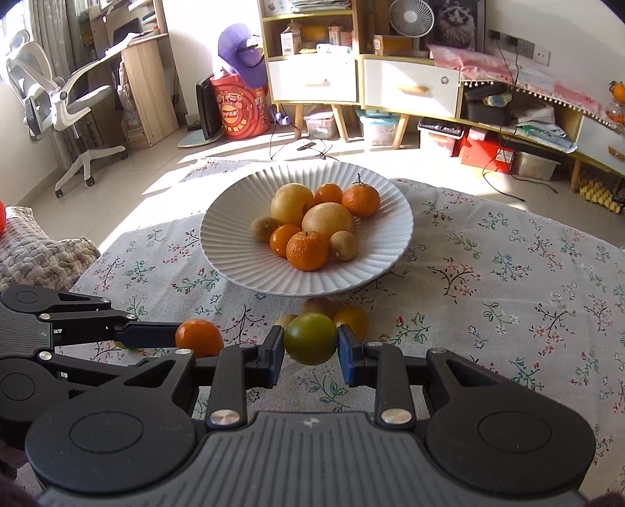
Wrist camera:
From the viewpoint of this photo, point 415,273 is 10.0 inches away.
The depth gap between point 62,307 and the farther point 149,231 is 8.3 inches.
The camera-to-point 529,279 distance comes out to 9.3 inches.
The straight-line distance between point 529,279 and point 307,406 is 9.8 inches.
